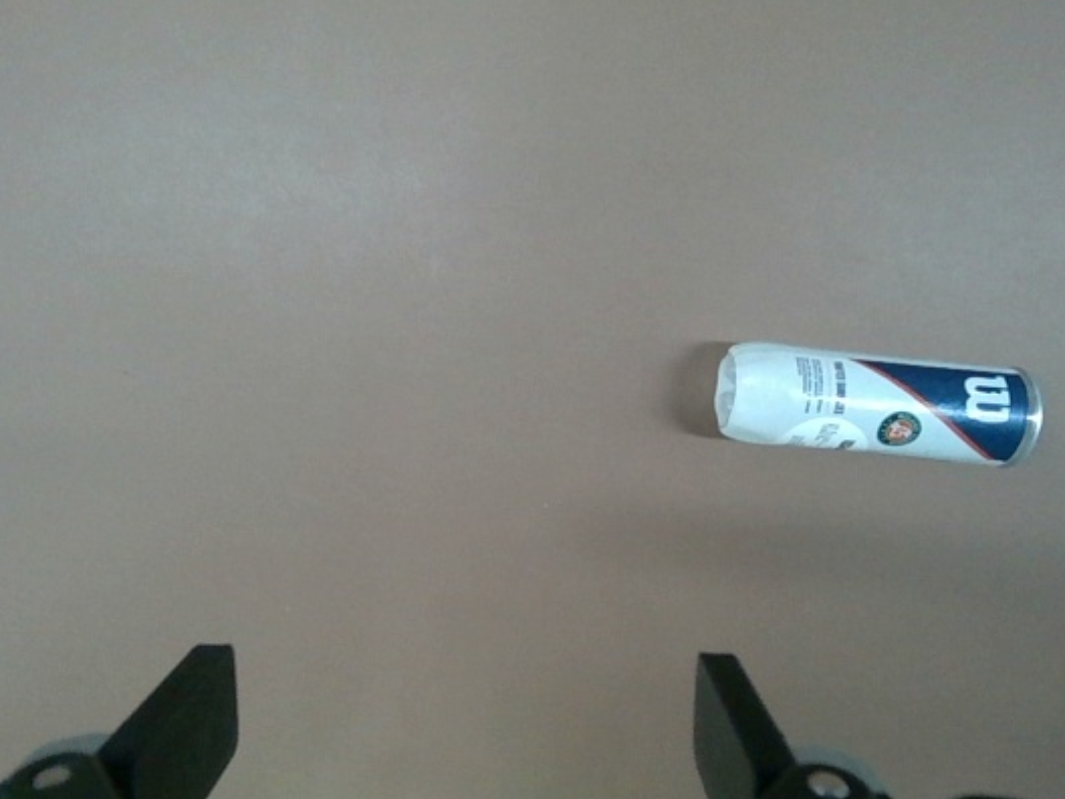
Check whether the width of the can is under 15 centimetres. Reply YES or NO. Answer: YES
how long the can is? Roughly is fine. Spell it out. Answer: twenty-three centimetres
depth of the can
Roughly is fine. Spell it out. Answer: fifty-five centimetres
